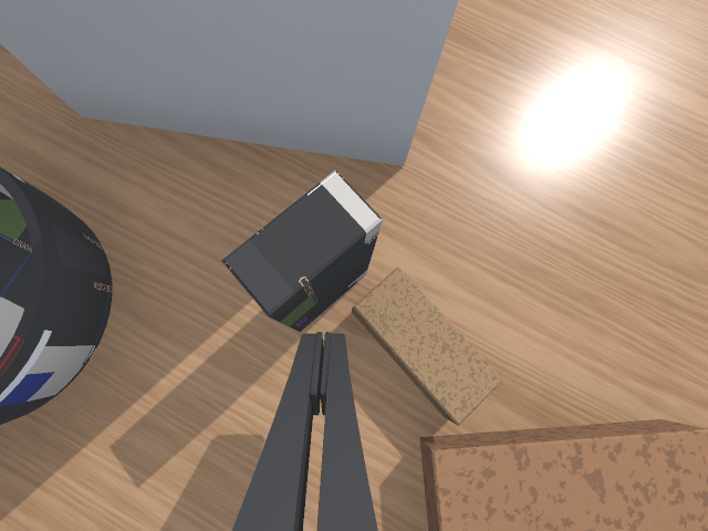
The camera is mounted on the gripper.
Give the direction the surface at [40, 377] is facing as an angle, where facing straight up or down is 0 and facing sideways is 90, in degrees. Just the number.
87
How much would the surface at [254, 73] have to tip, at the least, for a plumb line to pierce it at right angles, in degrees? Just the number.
90
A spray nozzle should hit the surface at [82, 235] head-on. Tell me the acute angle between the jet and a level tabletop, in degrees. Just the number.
5
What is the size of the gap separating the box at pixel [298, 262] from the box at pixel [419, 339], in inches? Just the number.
0.3
